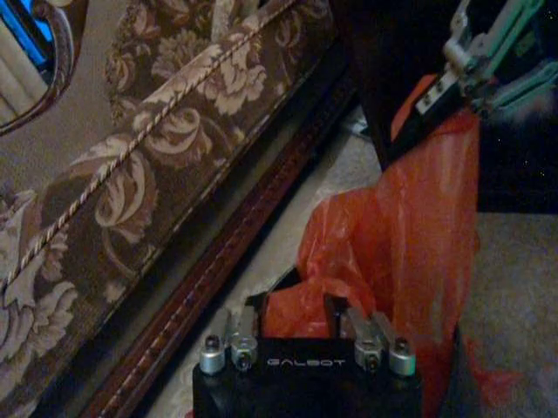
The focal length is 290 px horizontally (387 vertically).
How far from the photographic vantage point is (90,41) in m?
1.378

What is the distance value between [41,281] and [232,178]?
463 mm

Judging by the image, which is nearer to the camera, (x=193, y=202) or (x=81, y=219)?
(x=81, y=219)

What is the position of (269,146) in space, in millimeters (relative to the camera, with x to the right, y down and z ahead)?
(-42, -161, 924)

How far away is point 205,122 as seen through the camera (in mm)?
695

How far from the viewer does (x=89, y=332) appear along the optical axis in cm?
54.0

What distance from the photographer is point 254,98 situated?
77.6cm

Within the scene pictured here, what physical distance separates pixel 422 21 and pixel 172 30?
1164 mm

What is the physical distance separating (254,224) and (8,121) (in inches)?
46.61

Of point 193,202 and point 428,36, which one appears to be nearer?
point 428,36

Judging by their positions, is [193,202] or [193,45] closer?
[193,202]

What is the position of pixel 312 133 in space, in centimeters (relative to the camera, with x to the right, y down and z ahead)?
(10.9, -21.8, 104.2)

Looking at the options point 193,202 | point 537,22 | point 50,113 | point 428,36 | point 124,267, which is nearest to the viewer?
point 537,22

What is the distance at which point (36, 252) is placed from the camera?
502mm

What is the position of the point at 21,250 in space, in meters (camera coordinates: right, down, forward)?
(-0.461, 0.050, 0.497)

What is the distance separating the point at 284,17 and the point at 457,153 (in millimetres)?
795

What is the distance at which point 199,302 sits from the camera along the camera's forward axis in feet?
2.489

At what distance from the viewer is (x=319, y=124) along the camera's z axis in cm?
106.5

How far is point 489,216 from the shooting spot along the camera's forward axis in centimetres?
57.5

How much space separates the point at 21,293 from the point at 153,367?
302 millimetres

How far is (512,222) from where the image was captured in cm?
53.9

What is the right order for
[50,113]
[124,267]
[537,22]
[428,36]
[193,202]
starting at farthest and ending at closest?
[50,113], [193,202], [124,267], [428,36], [537,22]

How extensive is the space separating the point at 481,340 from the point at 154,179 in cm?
65.1
